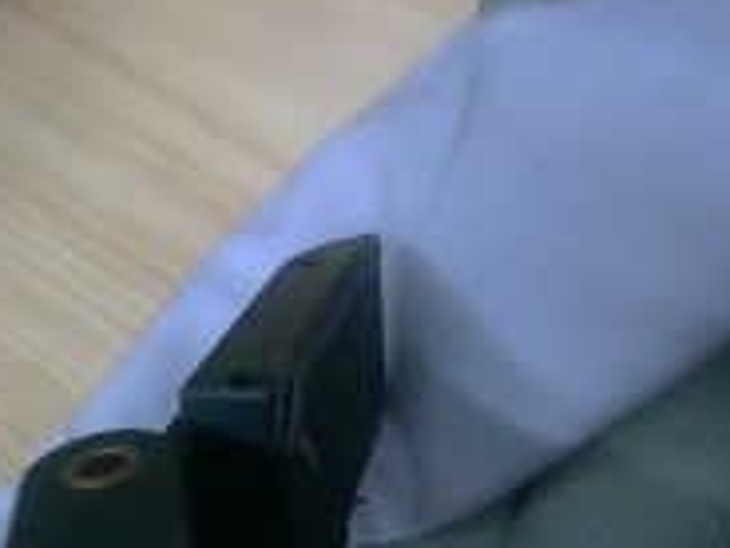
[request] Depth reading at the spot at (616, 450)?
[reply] 8.9 cm
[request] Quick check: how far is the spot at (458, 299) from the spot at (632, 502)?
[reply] 2.9 cm
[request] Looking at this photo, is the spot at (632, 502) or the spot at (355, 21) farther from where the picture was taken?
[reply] The spot at (355, 21)
